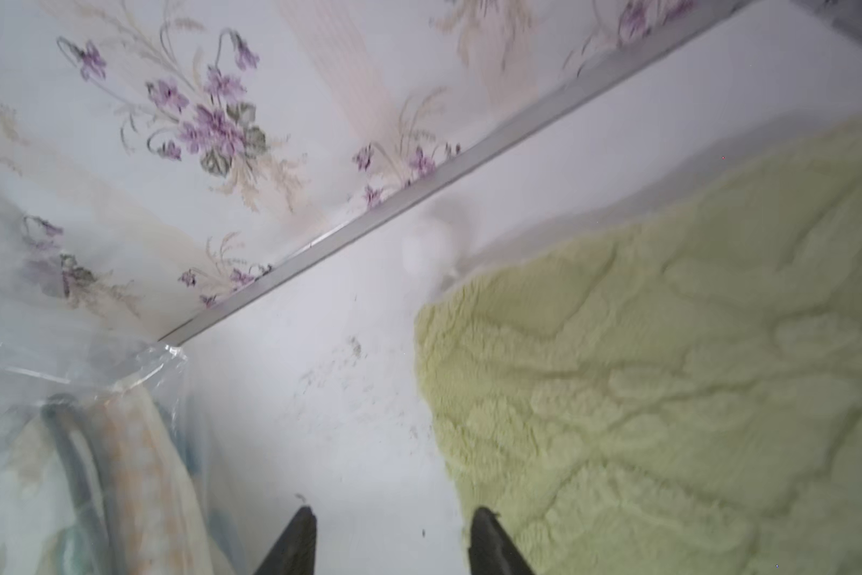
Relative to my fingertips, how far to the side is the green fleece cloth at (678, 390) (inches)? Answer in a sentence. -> The left/right displacement of the green fleece cloth at (678, 390) relative to the tool tip is 5.2 in right.
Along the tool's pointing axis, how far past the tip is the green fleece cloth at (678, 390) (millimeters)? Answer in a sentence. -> The along-axis distance from the fingertips to the green fleece cloth at (678, 390) works out to 72 mm.
